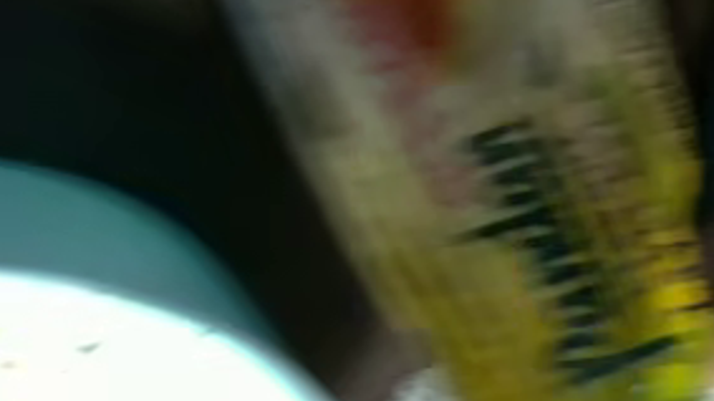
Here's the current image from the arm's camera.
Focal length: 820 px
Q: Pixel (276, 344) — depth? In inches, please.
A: 7.0
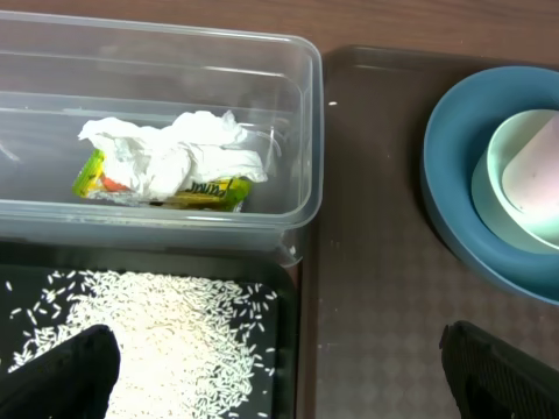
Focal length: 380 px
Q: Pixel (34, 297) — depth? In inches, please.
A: 10.7
